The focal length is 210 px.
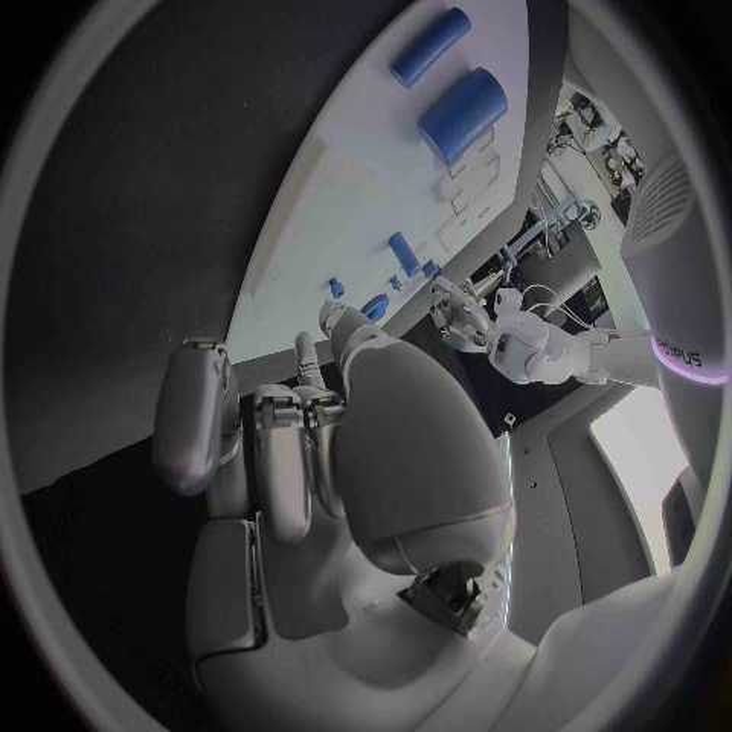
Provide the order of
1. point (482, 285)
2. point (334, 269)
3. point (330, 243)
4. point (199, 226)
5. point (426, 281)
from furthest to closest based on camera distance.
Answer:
point (482, 285) → point (426, 281) → point (334, 269) → point (330, 243) → point (199, 226)

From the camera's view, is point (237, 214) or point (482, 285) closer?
point (237, 214)

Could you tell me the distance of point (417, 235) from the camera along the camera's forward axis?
0.235 m

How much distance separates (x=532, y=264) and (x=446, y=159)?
1.681 metres

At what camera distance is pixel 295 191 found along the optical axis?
10.0 cm

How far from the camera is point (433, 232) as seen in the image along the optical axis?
0.831ft

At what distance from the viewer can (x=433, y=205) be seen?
0.198 metres

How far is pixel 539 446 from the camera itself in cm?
165.7

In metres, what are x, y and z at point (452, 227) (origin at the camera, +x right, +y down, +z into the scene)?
(0.132, -0.158, 0.254)

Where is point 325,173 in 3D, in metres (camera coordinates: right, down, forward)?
(-0.020, -0.087, 0.096)

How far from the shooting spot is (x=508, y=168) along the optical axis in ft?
0.610

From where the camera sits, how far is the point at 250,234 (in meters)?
0.122

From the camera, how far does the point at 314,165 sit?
9.0cm

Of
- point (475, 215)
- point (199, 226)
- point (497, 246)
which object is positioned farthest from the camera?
point (497, 246)

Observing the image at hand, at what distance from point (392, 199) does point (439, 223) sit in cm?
12.9

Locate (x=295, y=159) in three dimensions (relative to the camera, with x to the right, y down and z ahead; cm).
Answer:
(-3.8, -9.5, 9.2)

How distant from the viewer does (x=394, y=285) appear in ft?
1.014

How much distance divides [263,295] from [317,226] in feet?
0.197

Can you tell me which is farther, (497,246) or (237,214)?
(497,246)

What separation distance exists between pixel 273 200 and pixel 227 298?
7.9 centimetres

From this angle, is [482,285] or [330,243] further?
[482,285]

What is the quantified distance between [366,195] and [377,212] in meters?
0.023

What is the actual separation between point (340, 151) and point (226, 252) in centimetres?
9.4
